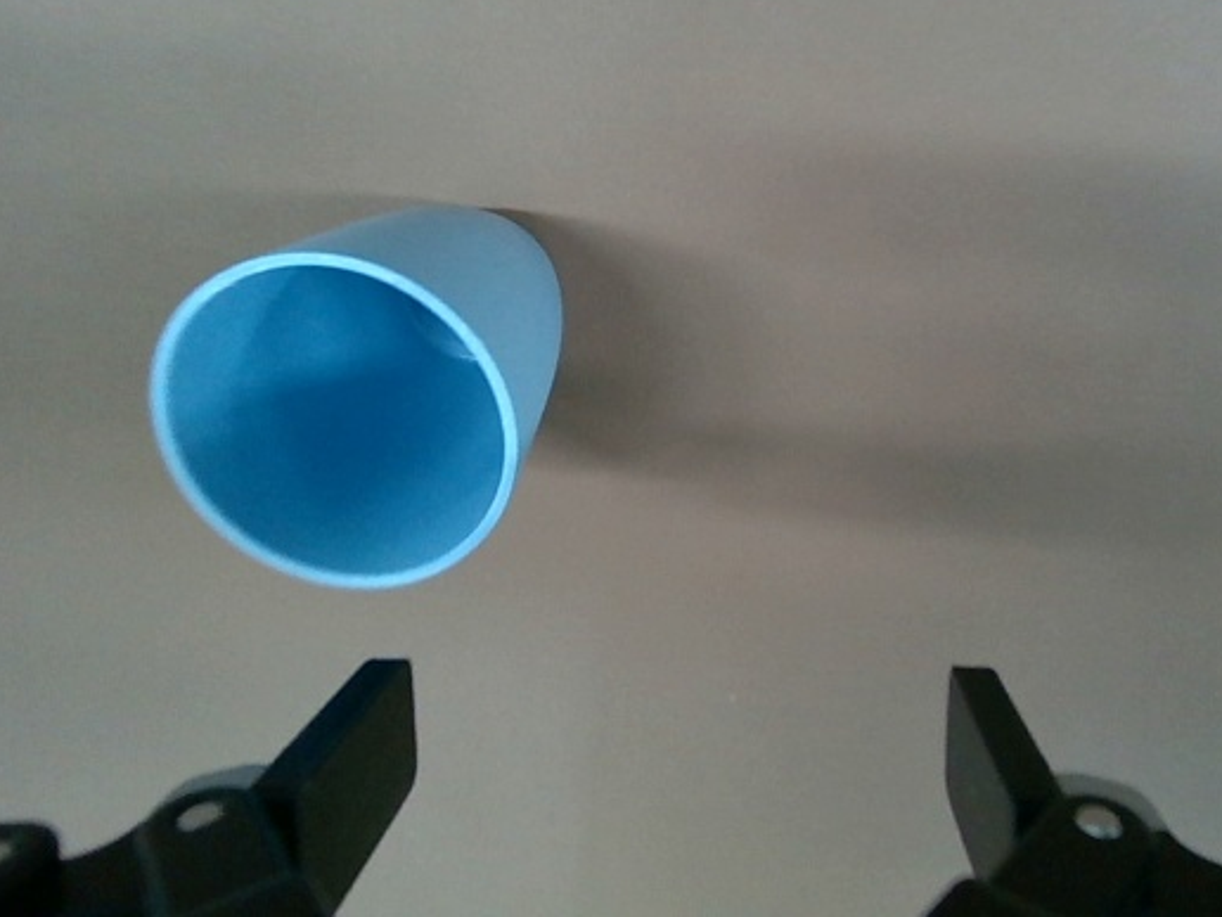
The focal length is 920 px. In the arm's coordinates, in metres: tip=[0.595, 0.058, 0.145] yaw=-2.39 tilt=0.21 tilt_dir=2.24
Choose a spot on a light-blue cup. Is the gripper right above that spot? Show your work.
Light-blue cup: pixel (351, 382)
Where the gripper would land: (720, 388)
Error right in the image ≈ -0.102 m
Error up in the image ≈ 0.018 m
Image right, in the arm's axes = (cos(yaw), sin(yaw)) = (cos(-2.39), sin(-2.39)) = (-0.731, -0.683)
Image up, in the arm's axes = (-sin(yaw), cos(yaw)) = (0.683, -0.731)
Move = error right * image right + error up * image up = -0.102 * (-0.731, -0.683) + 0.018 * (0.683, -0.731) = (0.087, 0.057) m
Target = tip + move = (0.595, 0.058) + (0.087, 0.057) = (0.682, 0.115) m
Length of the move = sqrt(0.087^2 + 0.057^2) = 0.104 m
Lined up (within 0.02 m)? 0.104 >= 0.02, so no
